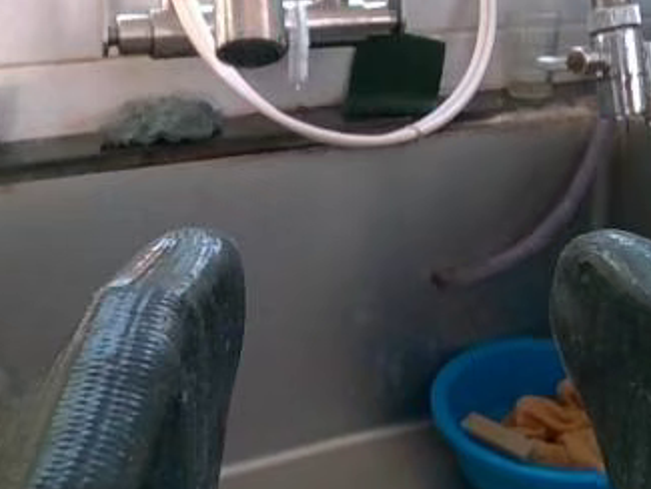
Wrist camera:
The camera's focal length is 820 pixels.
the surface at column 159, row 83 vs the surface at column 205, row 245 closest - The surface at column 205, row 245.
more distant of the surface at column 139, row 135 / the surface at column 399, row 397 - The surface at column 399, row 397.
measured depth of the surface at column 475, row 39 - 22.5 inches.
